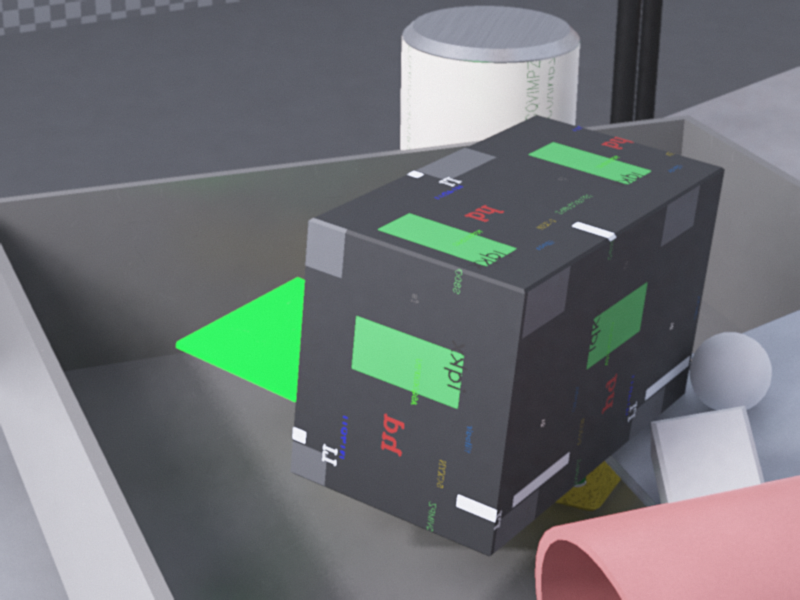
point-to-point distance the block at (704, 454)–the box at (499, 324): 0.087 metres
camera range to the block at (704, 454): 0.488 metres
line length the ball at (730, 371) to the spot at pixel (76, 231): 0.255 metres
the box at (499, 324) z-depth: 0.437 metres
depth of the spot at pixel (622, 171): 0.514 metres
